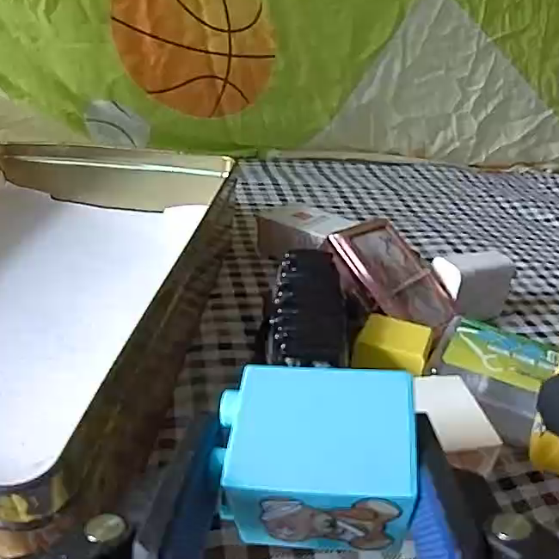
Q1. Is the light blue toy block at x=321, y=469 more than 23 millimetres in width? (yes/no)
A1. yes

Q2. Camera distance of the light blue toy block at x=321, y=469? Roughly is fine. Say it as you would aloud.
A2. ninety-seven millimetres

